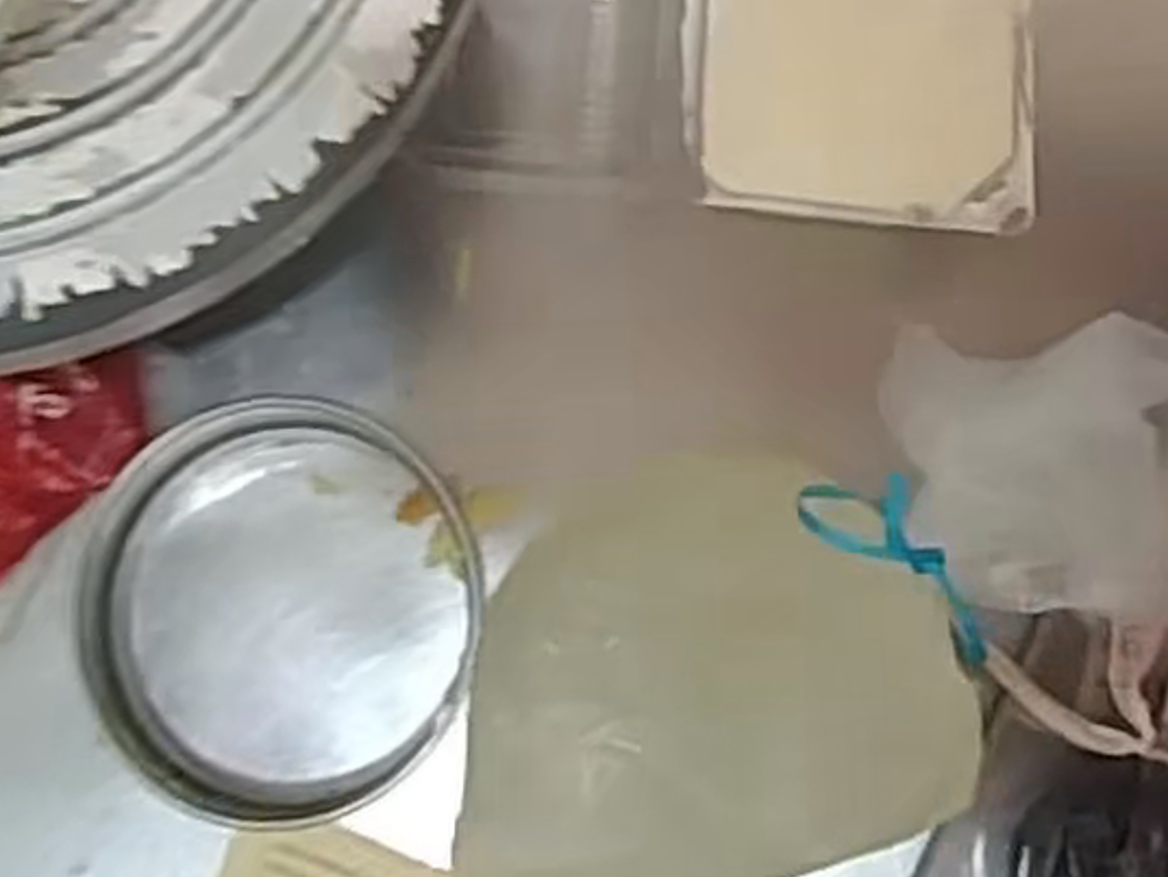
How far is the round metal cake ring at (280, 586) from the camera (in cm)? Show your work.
Edge pixels: (280, 396), (280, 829)
Real size: about 12.5 cm
Apparent size = 829 - 396 = 433 px
Focal length: about 1520 px
Distance from the camera = focal length * real size / apparent size = 1520 * 12.5 / 433 = 43.9 cm
